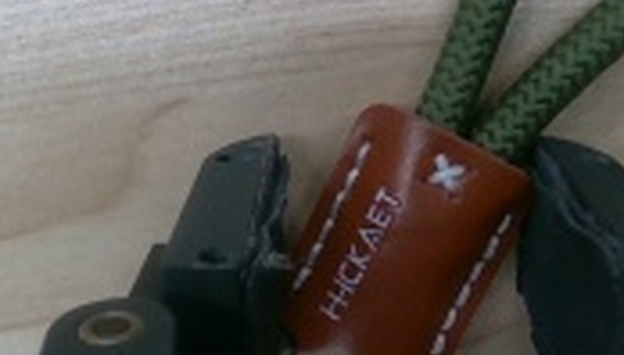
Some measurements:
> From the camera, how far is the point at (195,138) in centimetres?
In this image, the depth of the point at (195,138) is roughly 10.9 cm.
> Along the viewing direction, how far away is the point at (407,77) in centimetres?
The point at (407,77) appears at a camera distance of 10.6 cm.
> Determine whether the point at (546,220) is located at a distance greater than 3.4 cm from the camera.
yep
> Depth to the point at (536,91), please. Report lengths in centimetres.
In this image, the depth of the point at (536,91) is roughly 9.4 cm.
